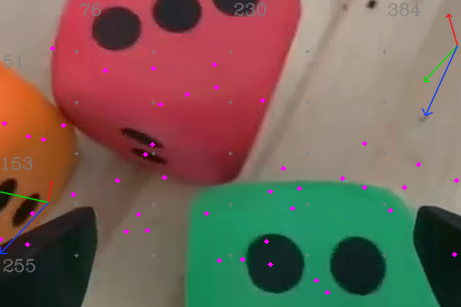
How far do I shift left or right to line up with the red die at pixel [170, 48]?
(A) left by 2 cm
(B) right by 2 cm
A
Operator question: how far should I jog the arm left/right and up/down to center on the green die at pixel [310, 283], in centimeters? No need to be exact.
Right by 2 cm and down by 2 cm.
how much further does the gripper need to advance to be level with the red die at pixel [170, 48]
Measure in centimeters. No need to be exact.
4 cm.
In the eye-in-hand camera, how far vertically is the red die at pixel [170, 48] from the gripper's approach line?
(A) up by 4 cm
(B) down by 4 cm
A
